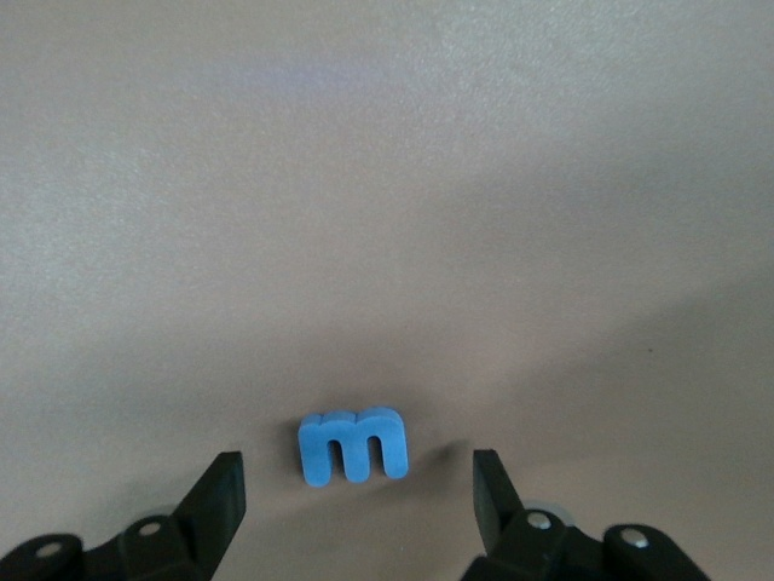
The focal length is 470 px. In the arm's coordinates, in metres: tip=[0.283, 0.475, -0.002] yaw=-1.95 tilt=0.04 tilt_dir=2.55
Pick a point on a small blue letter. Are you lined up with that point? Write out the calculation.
Small blue letter: pixel (347, 429)
Spot straight below the gripper: (358, 462)
Error right in the picture ≈ -0.003 m
Error up in the picture ≈ 0.014 m
Picture right, in the arm's axes = (cos(yaw), sin(yaw)) = (cos(-1.95), sin(-1.95)) = (-0.370, -0.929)
Picture up, in the arm's axes = (-sin(yaw), cos(yaw)) = (0.929, -0.370)
Move = error right × picture right + error up × picture up = -0.003 × (-0.370, -0.929) + 0.014 × (0.929, -0.370) = (0.014, -0.002) m
Goal = tip + move = (0.283, 0.475) + (0.014, -0.002) = (0.297, 0.473) m
Distance to move = √(0.014² + (-0.002)²) = 0.014 m
Lined up (within 0.02 m)? 0.014 < 0.02, so yes
